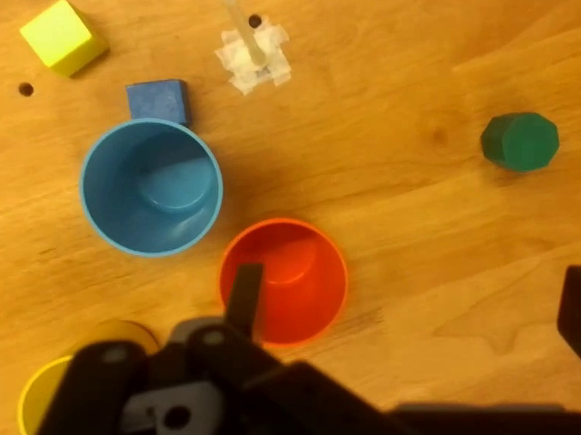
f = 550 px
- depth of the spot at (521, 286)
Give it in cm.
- 41.6 cm
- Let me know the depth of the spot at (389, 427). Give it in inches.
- 3.2 in
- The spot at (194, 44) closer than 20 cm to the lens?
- no
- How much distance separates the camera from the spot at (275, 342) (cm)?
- 33.9 cm
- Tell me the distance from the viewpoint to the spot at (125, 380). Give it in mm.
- 101 mm
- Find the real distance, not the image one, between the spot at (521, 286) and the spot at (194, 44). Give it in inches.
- 11.7 in
